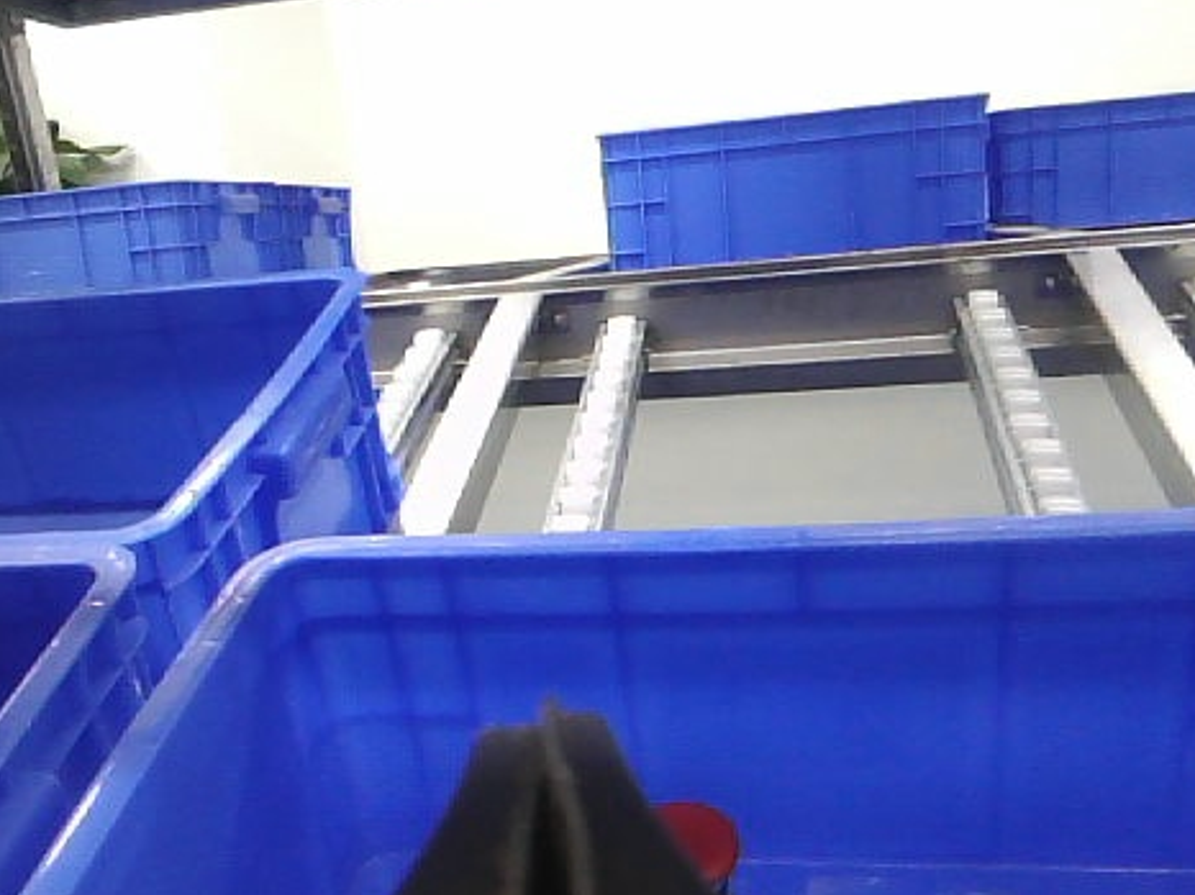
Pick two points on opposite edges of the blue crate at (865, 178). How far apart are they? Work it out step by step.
Real size ≈ 40.2 cm
Opposite edges: (606, 203), (986, 166)
Size in pixels = √((986 - 606)² + (203 - 166)²) = 382 px
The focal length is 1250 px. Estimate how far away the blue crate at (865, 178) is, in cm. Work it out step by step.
Depth = focal length × real size / size in pixels = 1250 × 40.2 / 382 = 131.5 cm
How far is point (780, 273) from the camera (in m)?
1.057
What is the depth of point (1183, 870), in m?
0.483
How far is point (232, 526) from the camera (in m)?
0.575
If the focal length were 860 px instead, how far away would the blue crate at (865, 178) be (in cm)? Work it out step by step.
Depth = focal length × real size / size in pixels = 860 × 40.2 / 382 = 90.5 cm
